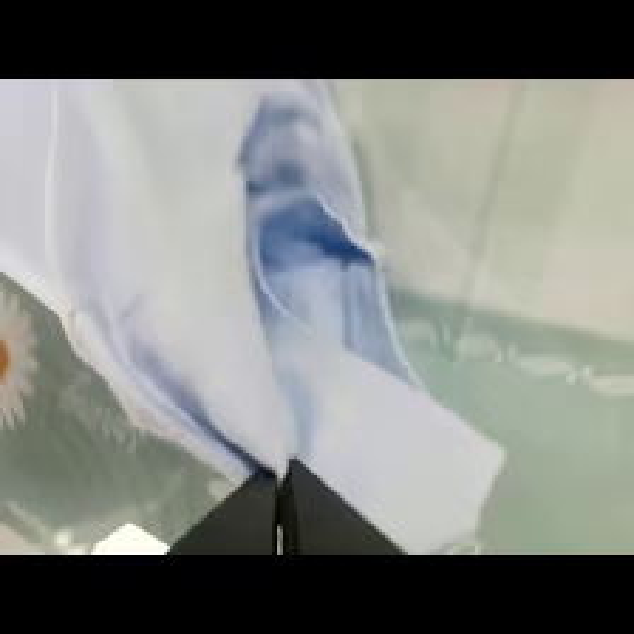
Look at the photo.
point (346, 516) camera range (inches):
6.0
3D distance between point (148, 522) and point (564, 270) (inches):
12.5
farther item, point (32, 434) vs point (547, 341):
point (32, 434)
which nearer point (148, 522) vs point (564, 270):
point (564, 270)
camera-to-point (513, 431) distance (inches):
12.1
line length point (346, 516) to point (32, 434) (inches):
17.1
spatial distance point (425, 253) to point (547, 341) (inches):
2.9
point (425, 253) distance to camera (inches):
12.8
